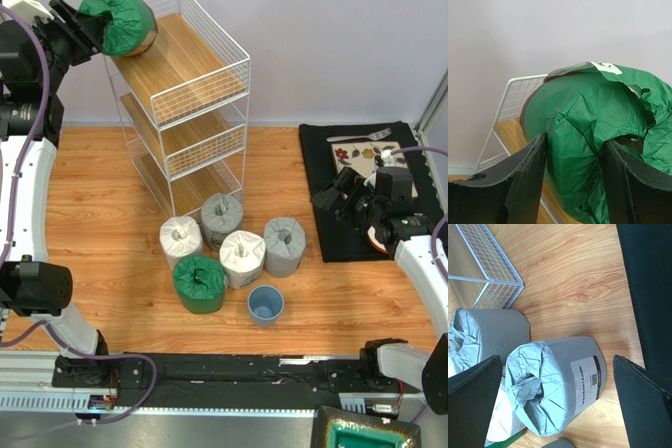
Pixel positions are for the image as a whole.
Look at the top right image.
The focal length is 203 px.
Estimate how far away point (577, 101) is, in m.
0.13
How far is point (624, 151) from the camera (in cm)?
10.8
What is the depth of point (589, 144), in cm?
13.0
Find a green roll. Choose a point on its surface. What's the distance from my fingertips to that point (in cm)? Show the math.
Where the fingertips would meet: pixel (573, 139), depth ≈ 14.9 cm
Green roll: pixel (592, 112), depth ≈ 13.0 cm
Forward = object depth - fingertip depth = 13.0 - 14.9 = -1.9 cm
Right of the fingertips ≈ 1.2 cm
Down from the fingertips ≈ -2.0 cm
Distance = √(forward² + right² + down²) = √((-1.9)² + 1.2² + (-2.0)²) = 3.0 cm
